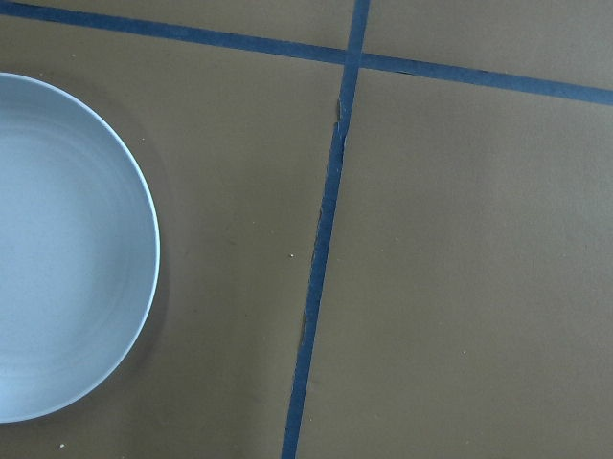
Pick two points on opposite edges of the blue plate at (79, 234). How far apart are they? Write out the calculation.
Actual size ≈ 19.4 cm
Opposite edges: (79, 101), (79, 397)
Apparent size = 397 − 101 = 296 px
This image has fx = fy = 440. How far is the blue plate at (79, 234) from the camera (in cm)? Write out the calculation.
Distance = focal length × actual size / apparent size = 440 × 19.4 / 296 = 28.8 cm
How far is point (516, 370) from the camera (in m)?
0.308
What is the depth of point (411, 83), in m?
0.304
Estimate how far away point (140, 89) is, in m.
0.307
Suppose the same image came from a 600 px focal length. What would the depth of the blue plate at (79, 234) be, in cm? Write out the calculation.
Distance = focal length × actual size / apparent size = 600 × 19.4 / 296 = 39.3 cm
